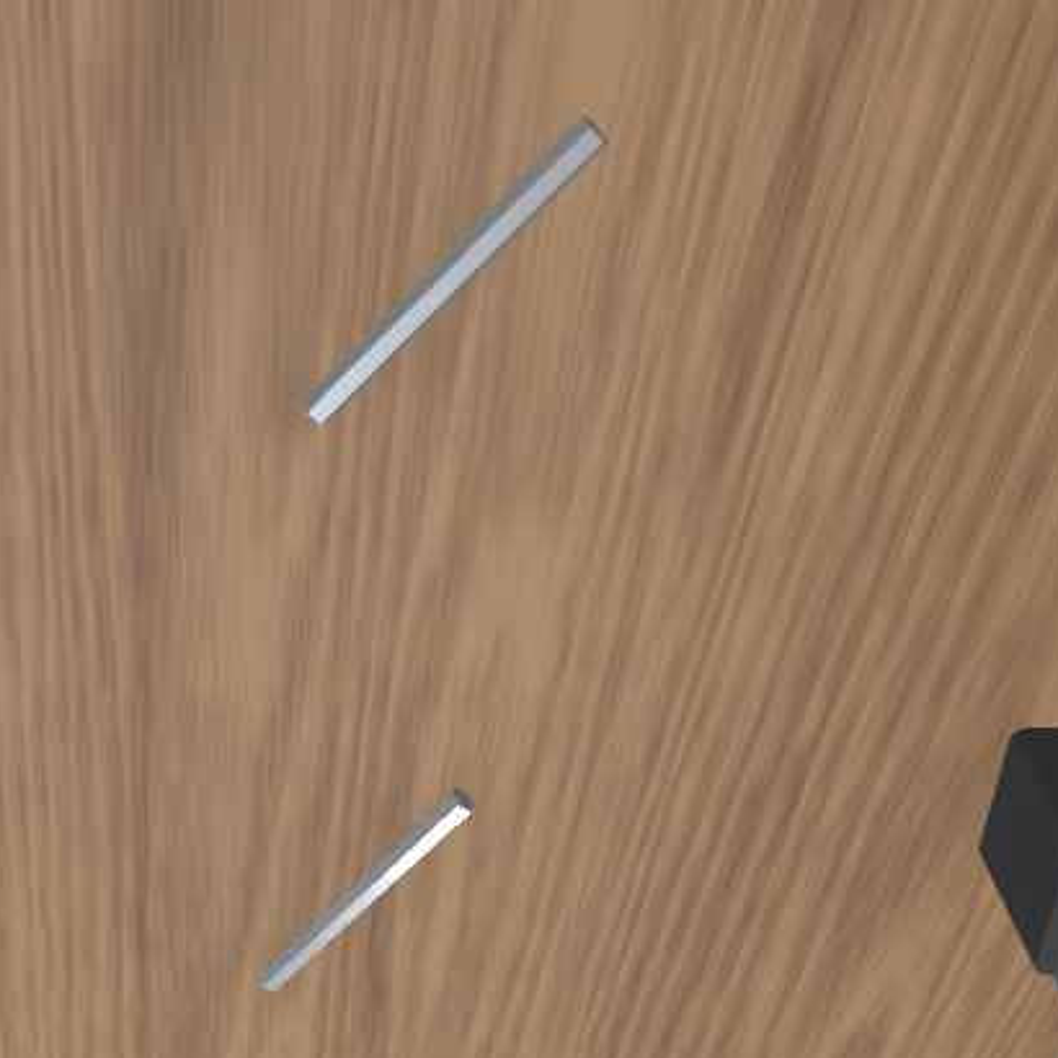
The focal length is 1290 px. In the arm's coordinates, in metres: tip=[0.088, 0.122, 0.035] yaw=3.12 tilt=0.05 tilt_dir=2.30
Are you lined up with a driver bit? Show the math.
Driver bit: pixel (458, 267)
Where the gripper would land: (446, 451)
Error right in the image: about 0.001 m
Error up in the image: about 0.027 m
Image right, in the arm's axes = (cos(yaw), sin(yaw)) = (cos(3.12), sin(3.12)) = (-1.000, 0.022)
Image up, in the arm's axes = (-sin(yaw), cos(yaw)) = (-0.022, -1.000)
Move = error right * image right + error up * image up = 0.001 * (-1.000, 0.022) + 0.027 * (-0.022, -1.000) = (-0.002, -0.027) m
New position = tip + move = (0.088, 0.122) + (-0.002, -0.027) = (0.086, 0.095) m
Distance to move = sqrt((-0.002)^2 + (-0.027)^2) = 0.027 m
Lined up (within 0.02 m)? 0.027 >= 0.02, so no
